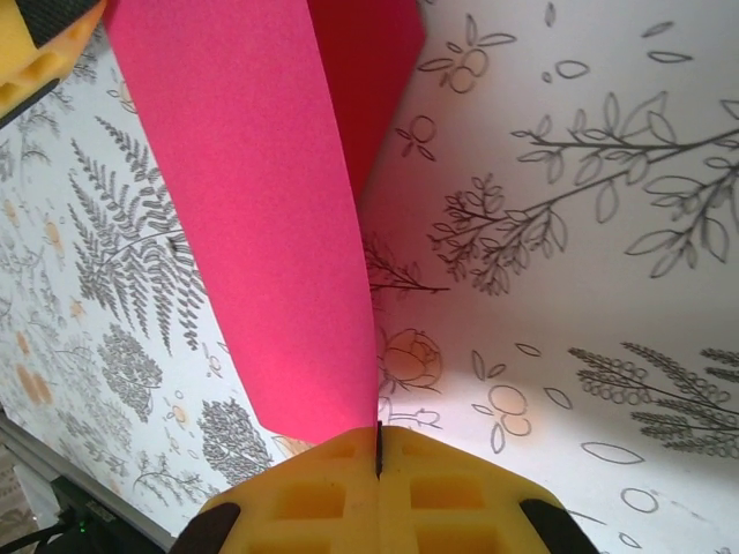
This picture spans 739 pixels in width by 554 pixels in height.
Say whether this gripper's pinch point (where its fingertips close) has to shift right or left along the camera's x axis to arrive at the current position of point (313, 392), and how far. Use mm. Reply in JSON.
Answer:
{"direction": "left", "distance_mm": 19}

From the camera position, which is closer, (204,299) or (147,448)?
(204,299)

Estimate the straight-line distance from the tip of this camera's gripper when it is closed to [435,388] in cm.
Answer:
2.9

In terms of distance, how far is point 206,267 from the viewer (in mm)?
146

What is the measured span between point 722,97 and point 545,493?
0.06m

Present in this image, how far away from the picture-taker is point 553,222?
0.09 meters

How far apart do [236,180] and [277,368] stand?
60 mm

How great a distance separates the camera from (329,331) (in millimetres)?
120

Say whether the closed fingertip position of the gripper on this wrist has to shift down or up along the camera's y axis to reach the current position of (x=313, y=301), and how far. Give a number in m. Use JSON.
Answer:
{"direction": "up", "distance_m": 0.029}

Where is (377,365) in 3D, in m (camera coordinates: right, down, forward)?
(0.001, 0.025, 0.126)

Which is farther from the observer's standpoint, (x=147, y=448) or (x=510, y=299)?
(x=147, y=448)

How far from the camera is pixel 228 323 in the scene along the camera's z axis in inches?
5.96

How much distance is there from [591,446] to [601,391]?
1.4 cm

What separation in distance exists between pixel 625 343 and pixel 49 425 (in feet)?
1.51

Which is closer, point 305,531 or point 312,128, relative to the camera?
point 305,531

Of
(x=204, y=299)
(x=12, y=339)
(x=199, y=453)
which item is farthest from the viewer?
(x=12, y=339)

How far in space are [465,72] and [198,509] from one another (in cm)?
25.4

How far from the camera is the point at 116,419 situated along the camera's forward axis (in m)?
0.28

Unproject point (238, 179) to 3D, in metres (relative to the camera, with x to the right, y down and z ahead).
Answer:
(-0.035, -0.025, 0.118)

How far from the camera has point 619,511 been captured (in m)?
0.10

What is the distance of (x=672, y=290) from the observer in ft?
0.26

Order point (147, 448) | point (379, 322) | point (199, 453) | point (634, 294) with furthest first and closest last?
point (147, 448)
point (199, 453)
point (379, 322)
point (634, 294)

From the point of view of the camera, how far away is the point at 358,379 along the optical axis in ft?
0.40

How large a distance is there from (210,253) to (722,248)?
12.7cm

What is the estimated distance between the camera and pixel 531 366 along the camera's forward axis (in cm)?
9.8

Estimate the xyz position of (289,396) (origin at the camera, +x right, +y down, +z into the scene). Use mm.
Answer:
(-27, 39, 146)

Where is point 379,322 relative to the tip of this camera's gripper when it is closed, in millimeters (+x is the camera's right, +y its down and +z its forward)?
(1, -23, 28)
